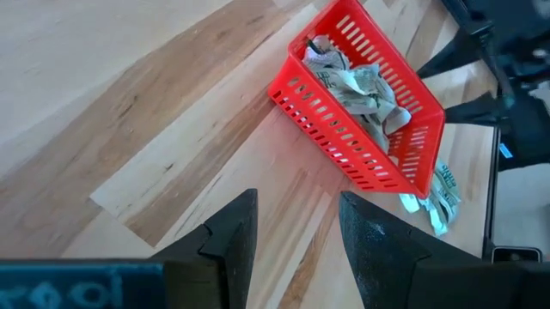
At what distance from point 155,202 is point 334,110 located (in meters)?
0.127

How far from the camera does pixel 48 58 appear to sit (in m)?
0.152

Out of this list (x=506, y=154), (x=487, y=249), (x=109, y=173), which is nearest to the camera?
(x=109, y=173)

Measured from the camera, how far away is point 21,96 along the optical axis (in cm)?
14.1

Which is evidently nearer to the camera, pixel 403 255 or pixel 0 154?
pixel 403 255

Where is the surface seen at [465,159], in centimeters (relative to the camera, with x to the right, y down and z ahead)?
(26.7, 0.3, 39.2)

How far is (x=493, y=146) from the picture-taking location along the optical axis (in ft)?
1.523

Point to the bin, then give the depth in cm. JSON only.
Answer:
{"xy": [361, 129], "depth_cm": 18.8}

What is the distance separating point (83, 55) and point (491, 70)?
0.697 metres

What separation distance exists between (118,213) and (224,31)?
0.158m

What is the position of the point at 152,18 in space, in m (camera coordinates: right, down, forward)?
(-0.087, -0.097, 0.193)

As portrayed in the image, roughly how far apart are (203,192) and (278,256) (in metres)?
0.069

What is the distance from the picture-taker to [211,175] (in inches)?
7.27

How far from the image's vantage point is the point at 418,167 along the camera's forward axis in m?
0.234

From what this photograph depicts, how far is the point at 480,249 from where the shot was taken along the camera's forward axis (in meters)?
0.346

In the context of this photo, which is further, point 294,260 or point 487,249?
point 487,249

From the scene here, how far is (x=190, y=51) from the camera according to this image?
202 millimetres

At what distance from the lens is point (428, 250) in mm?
62
